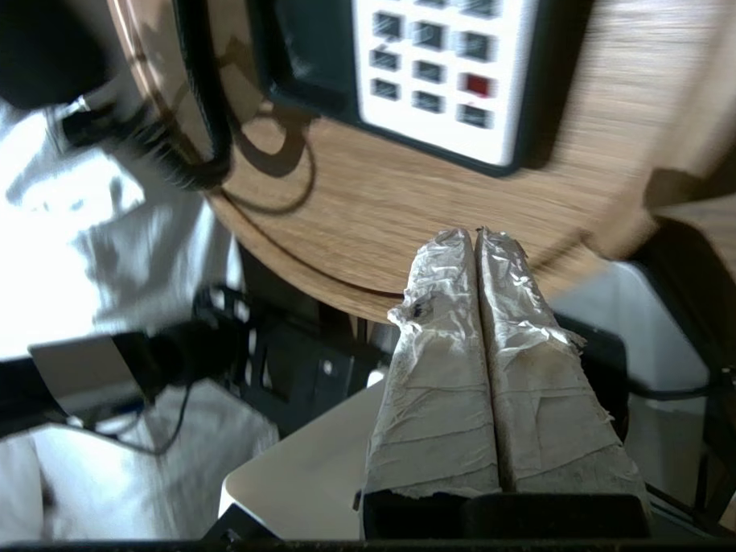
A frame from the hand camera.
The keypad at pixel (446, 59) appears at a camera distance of 19.4 cm.
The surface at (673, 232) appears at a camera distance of 74.4 cm.
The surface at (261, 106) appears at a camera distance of 32.8 cm.
